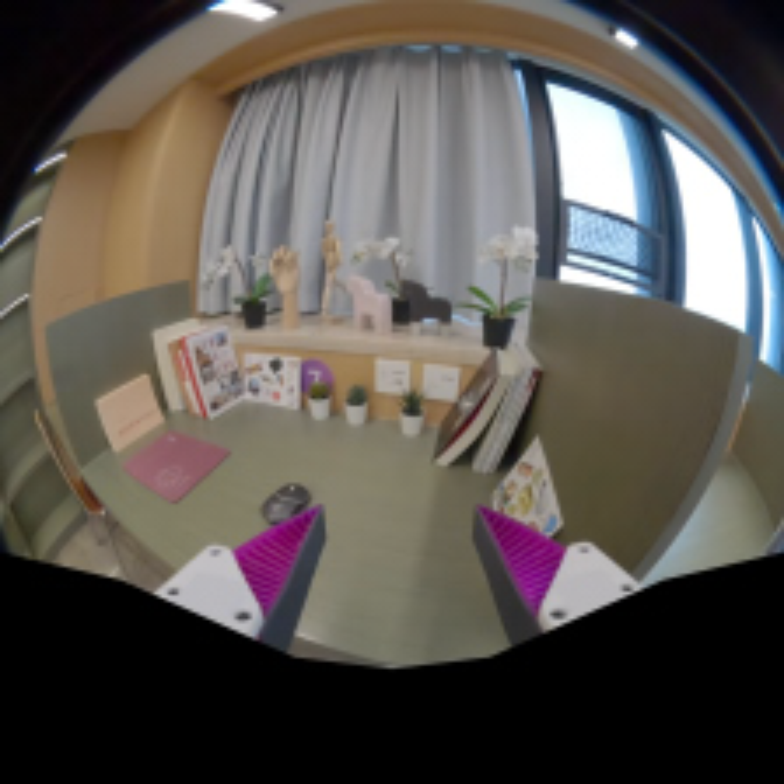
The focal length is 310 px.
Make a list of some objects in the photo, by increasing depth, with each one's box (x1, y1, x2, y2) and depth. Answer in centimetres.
- book: [490, 438, 564, 536]; 41.9 cm
- black computer mouse: [262, 483, 312, 525]; 48.8 cm
- white orchid in black pot: [458, 228, 539, 350]; 54.7 cm
- book: [434, 350, 522, 466]; 56.5 cm
- maroon notebook: [122, 430, 231, 504]; 56.6 cm
- book: [472, 364, 542, 472]; 58.0 cm
- small potted cactus: [399, 388, 424, 438]; 72.7 cm
- black animal figurine: [402, 280, 452, 329]; 77.5 cm
- small potted cactus: [346, 385, 368, 427]; 77.9 cm
- book: [150, 318, 200, 410]; 78.5 cm
- book: [178, 326, 245, 420]; 79.0 cm
- wooden mannequin figure: [270, 245, 301, 329]; 79.8 cm
- small potted cactus: [308, 382, 332, 420]; 80.2 cm
- pink animal figurine: [346, 276, 392, 332]; 80.5 cm
- wooden mannequin figure: [322, 220, 343, 322]; 85.3 cm
- book: [245, 354, 301, 410]; 86.7 cm
- white orchid in black pot: [203, 245, 273, 329]; 87.7 cm

